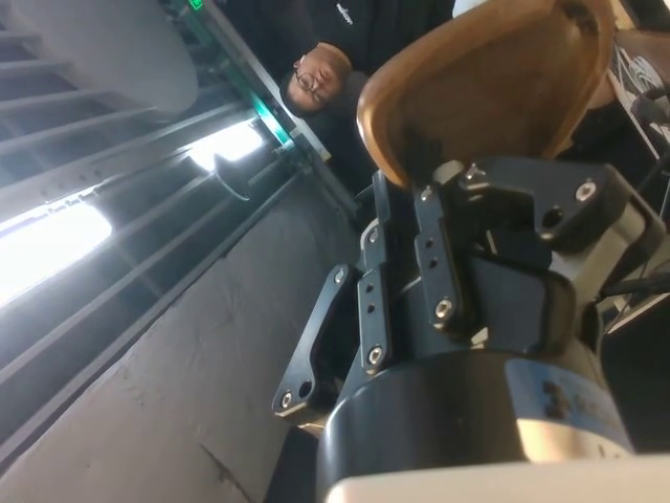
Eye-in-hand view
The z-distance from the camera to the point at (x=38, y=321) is 206.2cm.
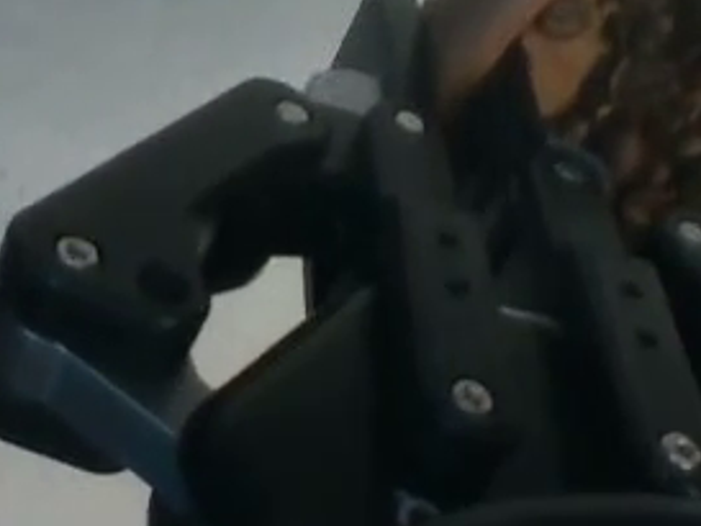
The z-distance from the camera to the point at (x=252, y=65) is 40.3cm.
